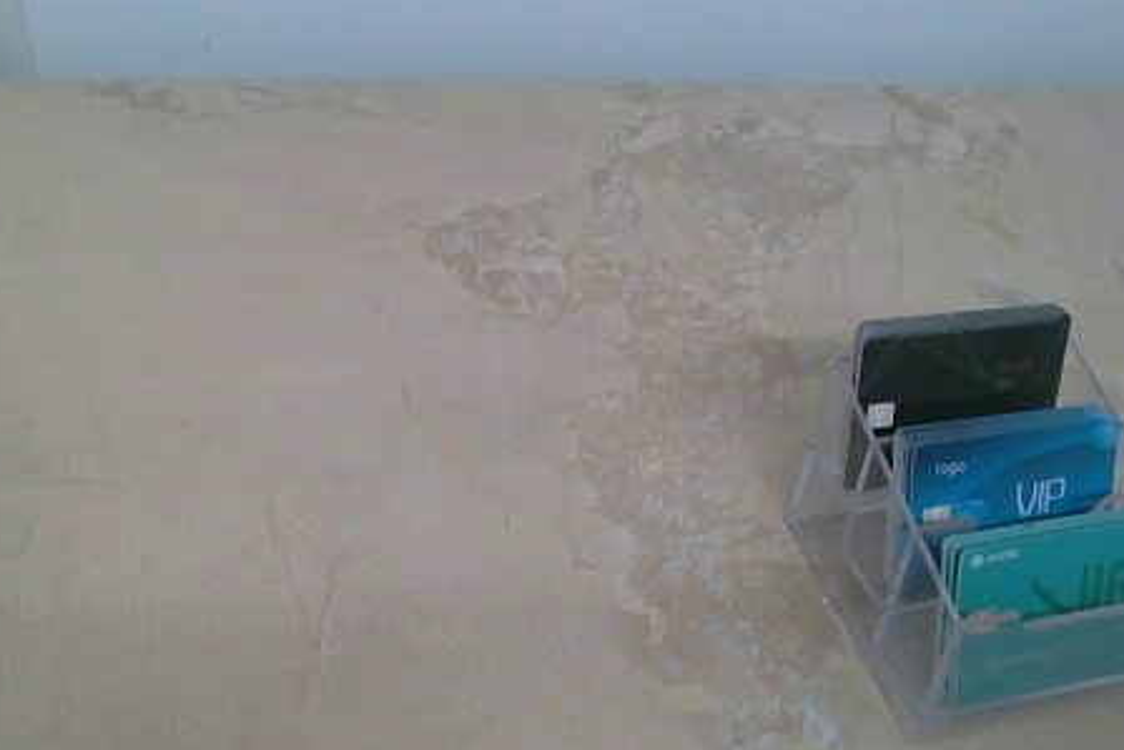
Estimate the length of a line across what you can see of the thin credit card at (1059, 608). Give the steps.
Physical size ≈ 5.8 cm
Edges: (1046, 522), (1071, 686)
Apparent size = √((1071 - 1046)² + (686 - 522)²) = 166 px
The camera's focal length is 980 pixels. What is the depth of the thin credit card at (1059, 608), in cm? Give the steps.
Distance = focal length × physical size / apparent size = 980 × 5.8 / 166 = 34.2 cm
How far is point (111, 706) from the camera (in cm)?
30.3
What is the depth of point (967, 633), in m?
0.308
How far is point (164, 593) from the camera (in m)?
0.329
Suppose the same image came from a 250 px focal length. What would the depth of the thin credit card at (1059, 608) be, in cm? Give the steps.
Distance = focal length × physical size / apparent size = 250 × 5.8 / 166 = 8.7 cm
